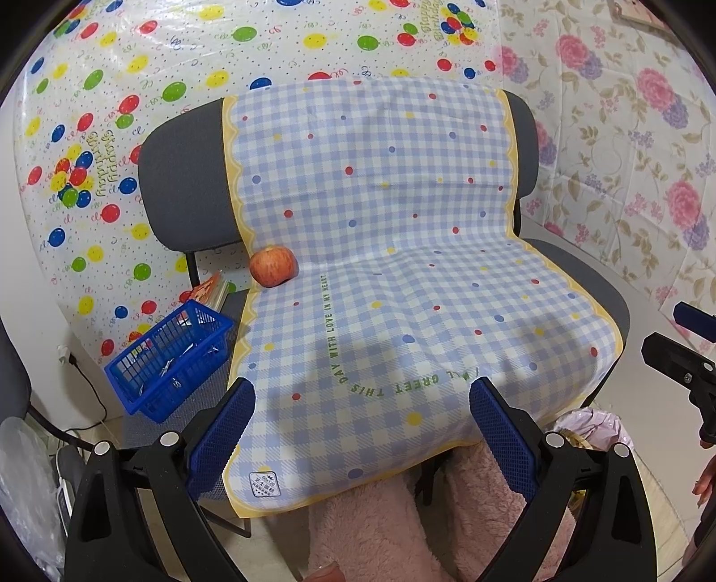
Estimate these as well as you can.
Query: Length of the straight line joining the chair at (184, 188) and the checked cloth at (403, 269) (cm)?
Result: 42 centimeters.
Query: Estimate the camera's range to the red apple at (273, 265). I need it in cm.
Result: 44 centimeters.
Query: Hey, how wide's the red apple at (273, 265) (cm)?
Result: 8 centimeters.
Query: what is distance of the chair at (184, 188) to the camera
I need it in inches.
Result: 15 inches.
